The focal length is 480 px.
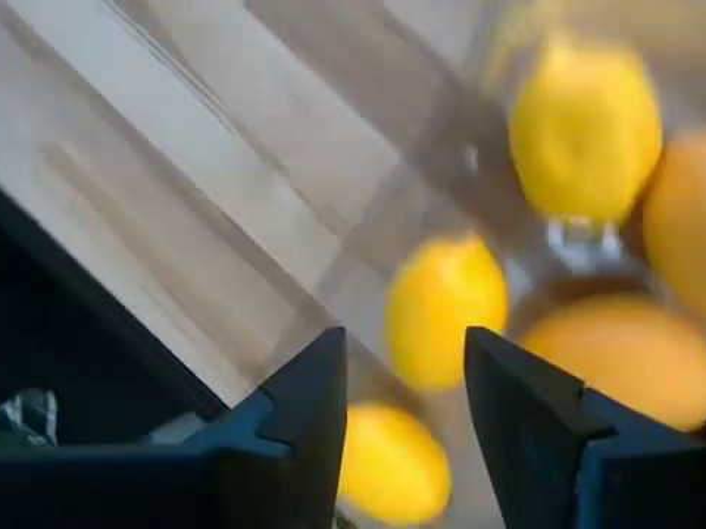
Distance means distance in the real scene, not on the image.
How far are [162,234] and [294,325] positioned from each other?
0.09 m

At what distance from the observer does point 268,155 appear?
250 mm

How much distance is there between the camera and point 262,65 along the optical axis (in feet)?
0.78

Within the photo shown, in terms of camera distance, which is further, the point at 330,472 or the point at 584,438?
the point at 330,472

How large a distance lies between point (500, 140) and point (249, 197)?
132 mm

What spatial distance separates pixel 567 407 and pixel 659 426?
0.01 meters

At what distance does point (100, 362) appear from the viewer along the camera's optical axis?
0.44 metres

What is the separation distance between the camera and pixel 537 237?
0.726 ft

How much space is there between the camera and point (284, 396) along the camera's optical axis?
71mm

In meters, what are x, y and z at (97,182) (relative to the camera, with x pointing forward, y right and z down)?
(0.284, -0.150, -0.048)

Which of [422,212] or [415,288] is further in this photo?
[422,212]

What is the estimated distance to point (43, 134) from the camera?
0.937ft

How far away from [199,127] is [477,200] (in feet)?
0.49

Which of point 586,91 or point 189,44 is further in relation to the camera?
point 189,44

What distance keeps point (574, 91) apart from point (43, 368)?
52.0 centimetres

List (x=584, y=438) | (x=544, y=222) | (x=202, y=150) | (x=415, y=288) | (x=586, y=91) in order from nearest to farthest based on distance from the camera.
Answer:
(x=584, y=438) < (x=586, y=91) < (x=415, y=288) < (x=544, y=222) < (x=202, y=150)

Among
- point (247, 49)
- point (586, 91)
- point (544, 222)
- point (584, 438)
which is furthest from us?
point (247, 49)

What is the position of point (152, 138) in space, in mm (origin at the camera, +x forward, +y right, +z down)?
(266, -111, -70)

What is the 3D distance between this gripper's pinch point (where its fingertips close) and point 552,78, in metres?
0.12

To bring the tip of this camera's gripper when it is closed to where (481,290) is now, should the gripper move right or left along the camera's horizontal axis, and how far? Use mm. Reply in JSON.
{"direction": "right", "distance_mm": 38}

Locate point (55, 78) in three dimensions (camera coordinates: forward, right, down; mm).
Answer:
(274, -169, -106)

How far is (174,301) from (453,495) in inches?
7.81

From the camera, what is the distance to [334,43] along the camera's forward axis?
22.7cm

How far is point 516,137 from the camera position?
0.18m

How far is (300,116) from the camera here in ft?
0.79

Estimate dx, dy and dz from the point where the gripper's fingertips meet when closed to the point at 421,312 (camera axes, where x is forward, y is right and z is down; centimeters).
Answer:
(8.8, 1.4, 0.1)

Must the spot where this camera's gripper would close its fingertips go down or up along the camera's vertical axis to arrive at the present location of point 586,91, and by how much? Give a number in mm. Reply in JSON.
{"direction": "up", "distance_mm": 80}
